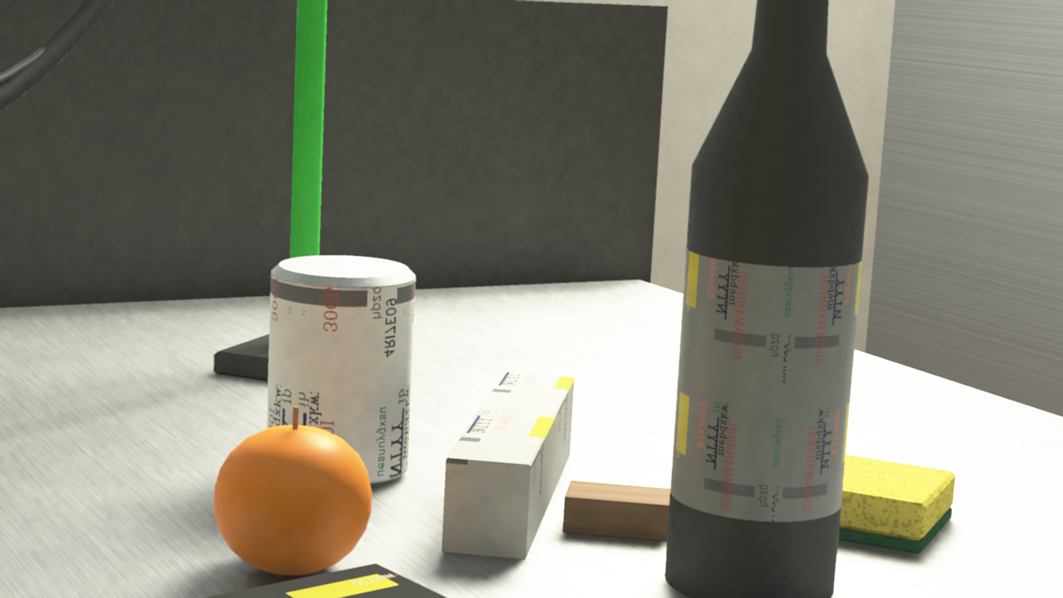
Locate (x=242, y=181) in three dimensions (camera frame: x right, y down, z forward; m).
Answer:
(-0.222, -0.090, 1.436)

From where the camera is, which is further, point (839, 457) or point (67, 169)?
point (67, 169)

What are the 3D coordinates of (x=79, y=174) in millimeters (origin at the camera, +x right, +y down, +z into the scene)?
(-332, -92, 1373)

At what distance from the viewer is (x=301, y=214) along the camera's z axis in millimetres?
1205

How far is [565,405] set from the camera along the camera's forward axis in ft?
3.239

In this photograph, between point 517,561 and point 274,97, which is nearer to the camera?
point 517,561

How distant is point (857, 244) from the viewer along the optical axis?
0.793 m

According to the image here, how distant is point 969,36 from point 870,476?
6.079 feet

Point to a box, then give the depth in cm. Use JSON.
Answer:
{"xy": [508, 467], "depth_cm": 84.7}

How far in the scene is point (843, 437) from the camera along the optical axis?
0.811m

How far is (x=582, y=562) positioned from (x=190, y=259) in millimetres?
656

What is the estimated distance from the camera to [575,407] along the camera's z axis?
1.152m

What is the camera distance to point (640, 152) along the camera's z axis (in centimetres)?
160.5

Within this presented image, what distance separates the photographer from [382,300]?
934mm

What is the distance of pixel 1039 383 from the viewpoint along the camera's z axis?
8.452 feet

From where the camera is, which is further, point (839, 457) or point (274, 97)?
point (274, 97)

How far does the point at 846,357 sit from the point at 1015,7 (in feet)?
6.278
